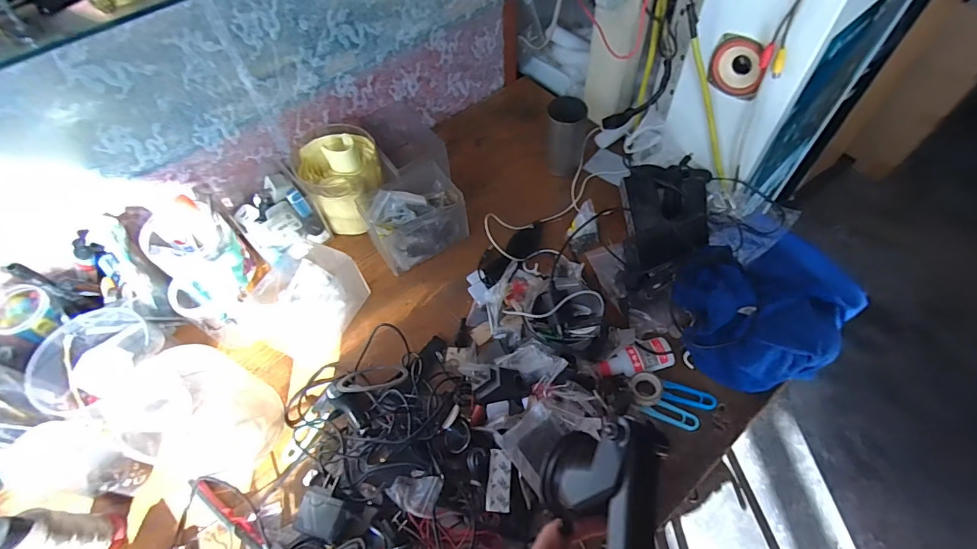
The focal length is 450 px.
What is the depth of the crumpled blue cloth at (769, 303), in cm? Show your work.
Edges: (672, 303), (868, 303)
Physical size: about 25.1 cm
Size in the image = 868 - 672 = 196 px
Distance = focal length * physical size / size in the image = 450 * 25.1 / 196 = 57.6 cm
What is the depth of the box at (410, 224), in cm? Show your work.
Edges: (373, 242), (459, 189)
Physical size: about 15.5 cm
Size in the image = sqrt((459 - 373)^2 + (242 - 189)^2) = 101 px
Distance = focal length * physical size / size in the image = 450 * 15.5 / 101 = 69.1 cm
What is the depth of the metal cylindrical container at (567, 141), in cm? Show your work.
Edges: (566, 95), (566, 176)
Physical size: about 13.4 cm
Size in the image = 176 - 95 = 81 px
Distance = focal length * physical size / size in the image = 450 * 13.4 / 81 = 74.4 cm
